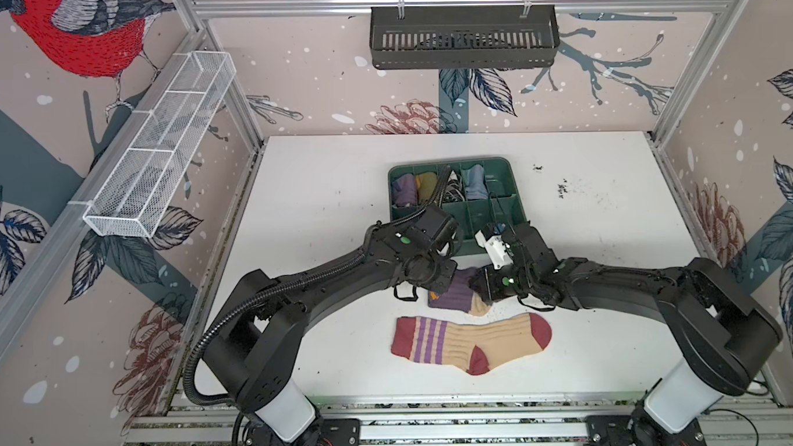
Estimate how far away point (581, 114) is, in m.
1.223
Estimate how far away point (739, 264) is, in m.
0.949
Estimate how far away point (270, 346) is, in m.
0.437
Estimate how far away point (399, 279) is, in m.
0.613
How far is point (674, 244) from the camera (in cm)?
101.2
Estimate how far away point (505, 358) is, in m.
0.835
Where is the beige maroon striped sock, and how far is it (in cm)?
(475, 347), 84.4 cm
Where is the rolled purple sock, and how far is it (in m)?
(407, 188), 1.023 m
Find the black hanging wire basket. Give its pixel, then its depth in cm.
(449, 41), 107.4 cm
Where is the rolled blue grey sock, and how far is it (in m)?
(476, 188), 1.021 m
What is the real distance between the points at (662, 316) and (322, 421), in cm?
52.9
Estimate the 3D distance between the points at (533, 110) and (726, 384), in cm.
86.1
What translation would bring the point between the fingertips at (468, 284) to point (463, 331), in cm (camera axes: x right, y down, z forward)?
-1.2, 8.7, -3.6
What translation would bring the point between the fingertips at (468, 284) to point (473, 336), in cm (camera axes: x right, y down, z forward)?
0.7, 9.5, -3.9
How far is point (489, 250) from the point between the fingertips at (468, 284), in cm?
10.7
